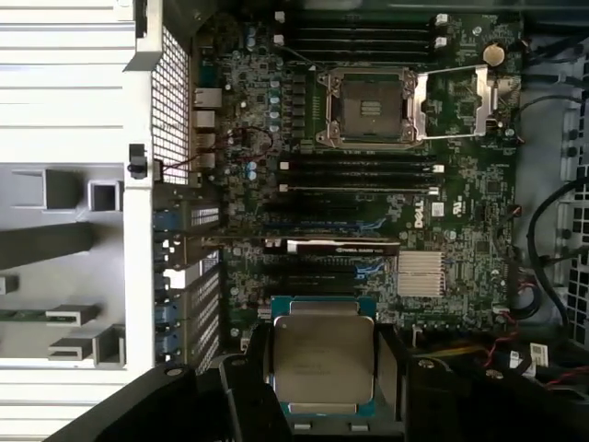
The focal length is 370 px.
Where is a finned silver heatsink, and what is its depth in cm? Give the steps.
Location: (420, 269)
Endpoints: (398, 273), (444, 273)
Apparent size = 444 - 398 = 46 px
Real size ≈ 4.6 cm
Depth = focal length · real size / apparent size = 370 · 4.6 / 46 = 37.0 cm
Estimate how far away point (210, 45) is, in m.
0.324
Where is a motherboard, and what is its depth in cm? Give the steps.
Location: (364, 140)
Endpoints: (205, 177), (515, 172)
Apparent size = √((515 - 205)² + (177 - 172)²) = 310 px
Real size ≈ 30.2 cm
Depth = focal length · real size / apparent size = 370 · 30.2 / 310 = 36.0 cm
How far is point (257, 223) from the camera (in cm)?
35.9
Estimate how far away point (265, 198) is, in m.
0.356
